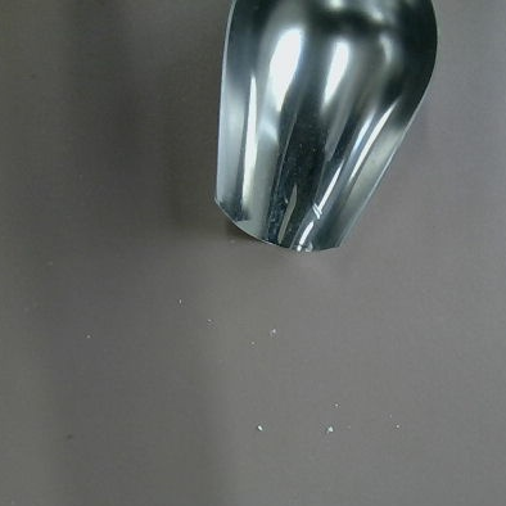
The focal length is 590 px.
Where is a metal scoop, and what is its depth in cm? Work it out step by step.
Position in the image: (320, 117)
Edge pixels: (217, 119), (409, 128)
Span in pixels = sqrt((409 - 217)^2 + (128 - 119)^2) = 192 px
True span: about 9.2 cm
Distance from the camera = focal length * true span / span in pixels = 590 * 9.2 / 192 = 28.3 cm
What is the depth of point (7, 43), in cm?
30.4
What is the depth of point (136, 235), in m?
0.32
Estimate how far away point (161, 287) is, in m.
0.32
